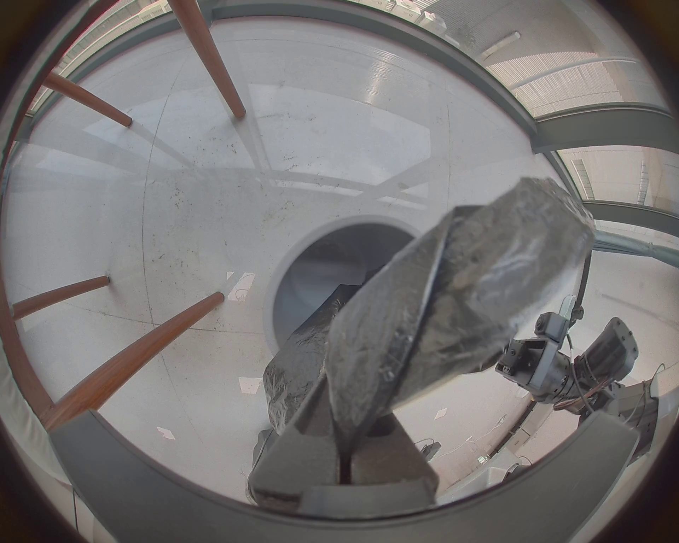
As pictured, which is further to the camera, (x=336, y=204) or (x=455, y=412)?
(x=455, y=412)

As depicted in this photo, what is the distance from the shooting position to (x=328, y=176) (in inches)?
15.71

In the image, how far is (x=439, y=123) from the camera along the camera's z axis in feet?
1.460

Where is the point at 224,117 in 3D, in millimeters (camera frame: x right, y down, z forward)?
(-265, -357, 301)

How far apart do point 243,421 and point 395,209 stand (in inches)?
31.67

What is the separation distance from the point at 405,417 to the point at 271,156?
99.9cm

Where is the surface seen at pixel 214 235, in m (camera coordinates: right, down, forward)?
(-0.273, -0.079, 0.353)

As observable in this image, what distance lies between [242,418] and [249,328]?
34.8cm

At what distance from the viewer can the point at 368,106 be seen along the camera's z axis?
38.5 cm

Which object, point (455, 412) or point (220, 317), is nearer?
point (220, 317)

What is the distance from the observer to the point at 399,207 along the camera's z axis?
1.512ft

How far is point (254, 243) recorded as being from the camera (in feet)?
1.244

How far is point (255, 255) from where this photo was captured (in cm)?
38.5

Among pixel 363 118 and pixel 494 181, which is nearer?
pixel 363 118

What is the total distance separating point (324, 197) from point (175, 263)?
383 mm

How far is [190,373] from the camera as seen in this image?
38.9cm

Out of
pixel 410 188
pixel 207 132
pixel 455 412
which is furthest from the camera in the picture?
pixel 455 412

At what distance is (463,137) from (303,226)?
64.0cm

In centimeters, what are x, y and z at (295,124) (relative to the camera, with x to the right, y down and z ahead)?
(-10.2, -34.3, 35.3)

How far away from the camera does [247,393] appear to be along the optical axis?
444mm

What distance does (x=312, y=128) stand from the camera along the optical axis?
36.5cm

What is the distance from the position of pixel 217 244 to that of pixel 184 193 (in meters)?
0.145

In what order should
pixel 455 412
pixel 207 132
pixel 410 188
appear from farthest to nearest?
pixel 455 412
pixel 410 188
pixel 207 132
